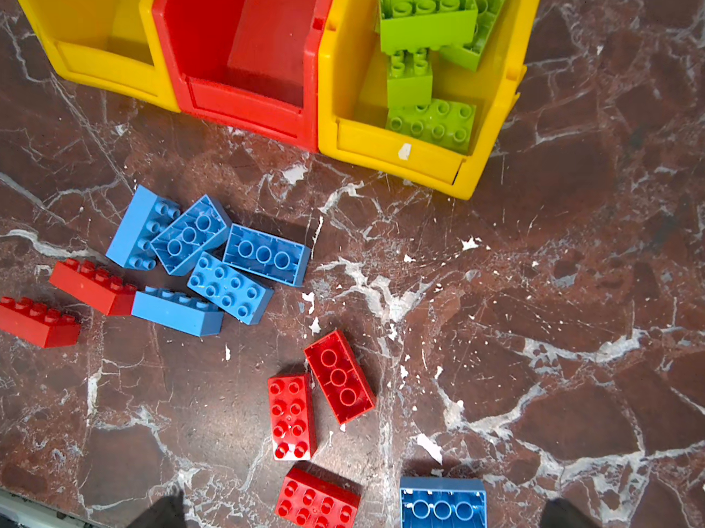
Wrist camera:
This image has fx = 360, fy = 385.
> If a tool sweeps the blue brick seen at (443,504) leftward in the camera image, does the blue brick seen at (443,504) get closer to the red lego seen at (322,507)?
yes
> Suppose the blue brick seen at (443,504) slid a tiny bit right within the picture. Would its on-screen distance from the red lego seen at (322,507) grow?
yes
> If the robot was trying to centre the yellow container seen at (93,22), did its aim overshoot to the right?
yes
